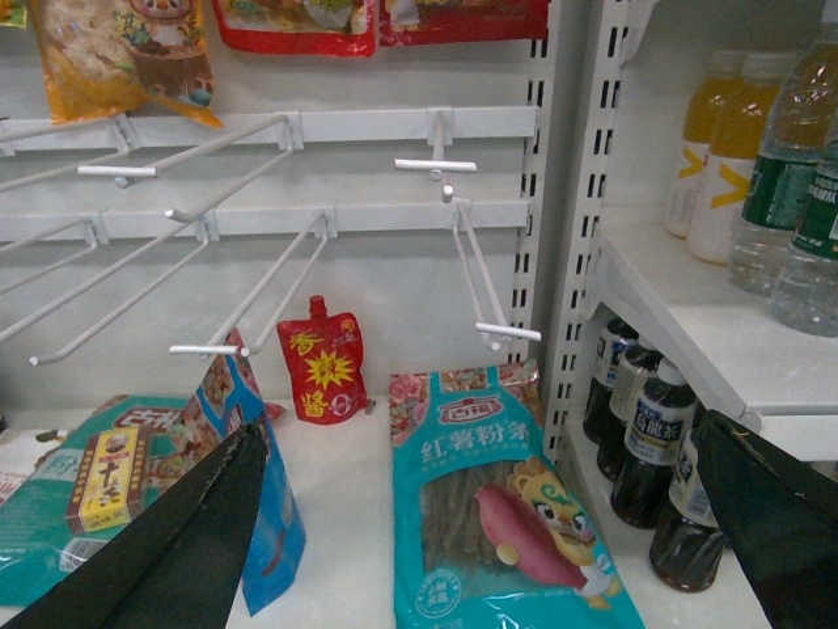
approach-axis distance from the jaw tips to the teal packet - 25.7 centimetres.
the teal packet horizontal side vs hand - Right.
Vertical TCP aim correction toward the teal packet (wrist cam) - Down.
